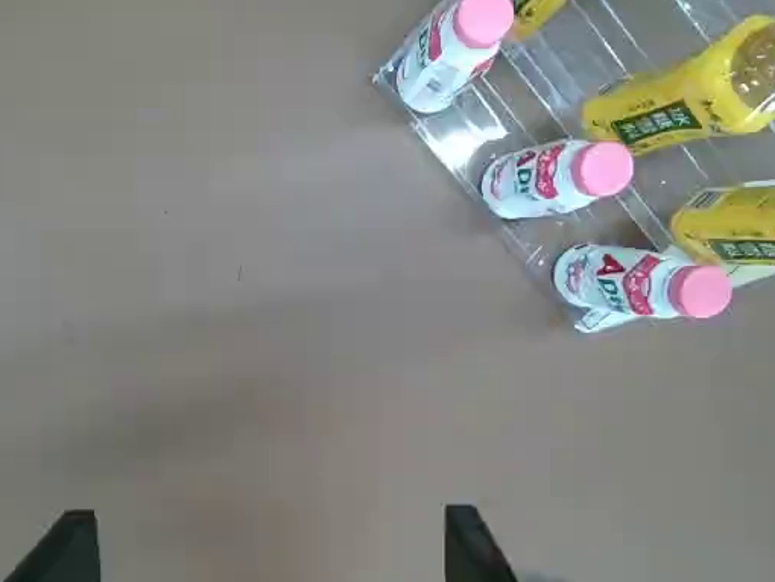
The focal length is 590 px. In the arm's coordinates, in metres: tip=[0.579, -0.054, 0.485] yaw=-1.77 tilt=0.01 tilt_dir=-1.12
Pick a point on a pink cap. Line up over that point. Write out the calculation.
Pink cap: pixel (483, 17)
Spot straight below the gripper: (298, 307)
Error right in the image ≈ 0.132 m
Error up in the image ≈ 0.224 m
Image right, in the arm's axes = (cos(yaw), sin(yaw)) = (cos(-1.77), sin(-1.77)) = (-0.198, -0.980)
Image up, in the arm's axes = (-sin(yaw), cos(yaw)) = (0.980, -0.198)
Move = error right × image right + error up × image up = 0.132 × (-0.198, -0.980) + 0.224 × (0.980, -0.198) = (0.193, -0.174) m
New position = tip + move = (0.579, -0.054) + (0.193, -0.174) = (0.772, -0.228) m
Length of the move = √(0.193² + (-0.174)²) = 0.260 m
Lined up already (within 0.02 m)? 0.260 ≥ 0.02, so no
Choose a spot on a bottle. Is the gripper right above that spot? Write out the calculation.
Bottle: pixel (456, 44)
Spot straight below the gripper: (298, 307)
Error right in the image ≈ 0.118 m
Error up in the image ≈ 0.213 m
Image right, in the arm's axes = (cos(yaw), sin(yaw)) = (cos(-1.77), sin(-1.77)) = (-0.198, -0.980)
Image up, in the arm's axes = (-sin(yaw), cos(yaw)) = (0.980, -0.198)
Move = error right × image right + error up × image up = 0.118 × (-0.198, -0.980) + 0.213 × (0.980, -0.198) = (0.185, -0.158) m
New position = tip + move = (0.579, -0.054) + (0.185, -0.158) = (0.764, -0.212) m
Length of the move = √(0.185² + (-0.158)²) = 0.243 m
Lined up (within 0.02 m)? 0.243 ≥ 0.02, so no
